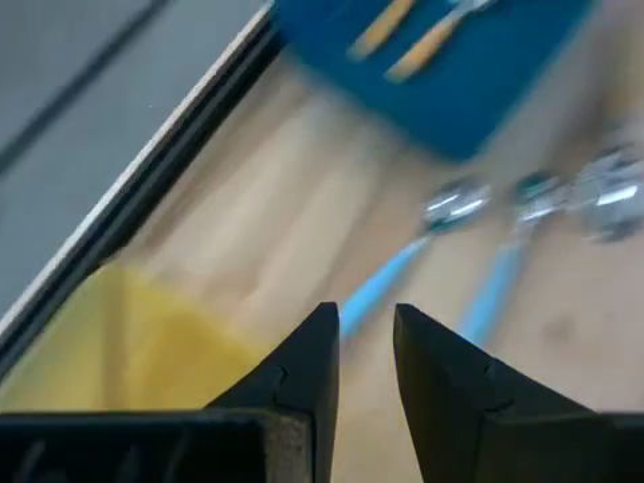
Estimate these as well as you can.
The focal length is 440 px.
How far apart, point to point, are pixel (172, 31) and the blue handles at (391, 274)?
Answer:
159.8 centimetres.
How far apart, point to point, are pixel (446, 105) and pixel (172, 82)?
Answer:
135.5 centimetres.
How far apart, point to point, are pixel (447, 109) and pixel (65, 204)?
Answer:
132.1 centimetres.
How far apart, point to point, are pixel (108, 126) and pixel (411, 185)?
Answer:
138.1 centimetres.
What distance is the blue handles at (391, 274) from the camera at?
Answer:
27.9 centimetres.
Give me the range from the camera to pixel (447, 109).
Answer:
32.7 centimetres.
